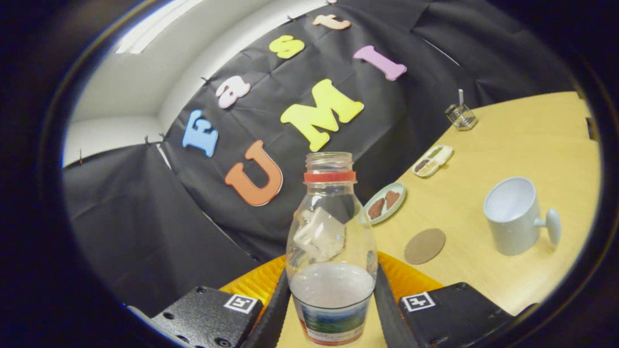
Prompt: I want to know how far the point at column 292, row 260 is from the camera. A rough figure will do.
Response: about 10 cm

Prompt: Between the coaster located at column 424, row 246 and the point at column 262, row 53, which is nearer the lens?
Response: the coaster located at column 424, row 246

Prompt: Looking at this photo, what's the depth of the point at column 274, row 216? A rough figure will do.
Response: about 91 cm

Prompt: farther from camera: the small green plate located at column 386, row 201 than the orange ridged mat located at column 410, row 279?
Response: yes

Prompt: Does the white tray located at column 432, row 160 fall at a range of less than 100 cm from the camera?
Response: yes

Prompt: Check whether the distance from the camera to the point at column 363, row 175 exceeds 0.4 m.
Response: yes

